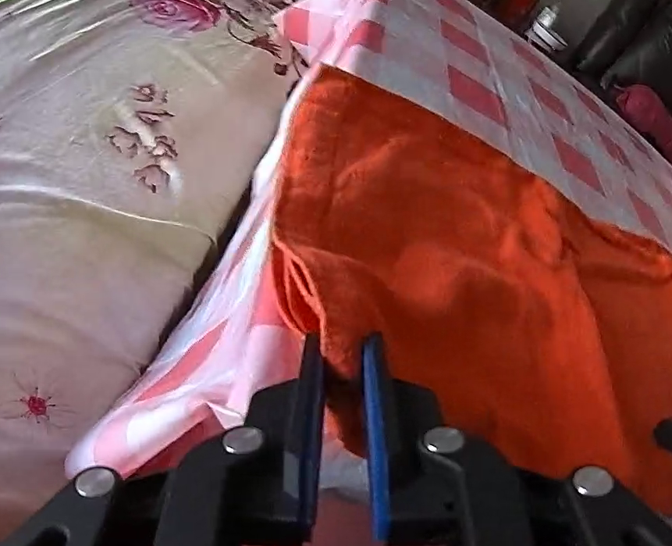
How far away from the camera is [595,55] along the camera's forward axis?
1.211m

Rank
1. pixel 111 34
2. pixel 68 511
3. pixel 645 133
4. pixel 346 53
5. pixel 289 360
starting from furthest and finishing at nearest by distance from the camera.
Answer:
pixel 645 133
pixel 111 34
pixel 346 53
pixel 289 360
pixel 68 511

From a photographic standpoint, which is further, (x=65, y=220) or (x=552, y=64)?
(x=552, y=64)

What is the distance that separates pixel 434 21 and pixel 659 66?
1172 mm

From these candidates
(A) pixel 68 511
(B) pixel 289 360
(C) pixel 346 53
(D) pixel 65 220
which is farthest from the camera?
(D) pixel 65 220

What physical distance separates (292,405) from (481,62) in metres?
0.404

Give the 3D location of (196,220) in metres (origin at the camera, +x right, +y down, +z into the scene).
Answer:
(-0.131, -0.048, 0.439)

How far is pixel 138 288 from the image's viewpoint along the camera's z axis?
37.3 cm

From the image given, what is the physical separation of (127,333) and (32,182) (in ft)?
0.528

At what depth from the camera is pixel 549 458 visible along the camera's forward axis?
169 mm

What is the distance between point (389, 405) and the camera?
0.317ft

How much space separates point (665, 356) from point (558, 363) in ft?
0.419

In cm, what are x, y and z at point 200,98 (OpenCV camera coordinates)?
(-15.9, -20.1, 52.0)

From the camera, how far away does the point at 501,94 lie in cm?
37.4

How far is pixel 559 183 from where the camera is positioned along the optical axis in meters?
0.326

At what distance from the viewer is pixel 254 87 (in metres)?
0.583

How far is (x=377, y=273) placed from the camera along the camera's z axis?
178mm

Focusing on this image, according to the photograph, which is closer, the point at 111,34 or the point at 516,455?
the point at 516,455

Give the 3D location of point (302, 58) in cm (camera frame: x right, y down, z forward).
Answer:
(-5.3, -32.6, 68.4)

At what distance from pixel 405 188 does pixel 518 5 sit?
1341 millimetres

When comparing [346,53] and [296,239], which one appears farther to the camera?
[346,53]

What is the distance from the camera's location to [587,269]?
25.8 centimetres

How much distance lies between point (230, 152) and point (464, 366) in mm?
404
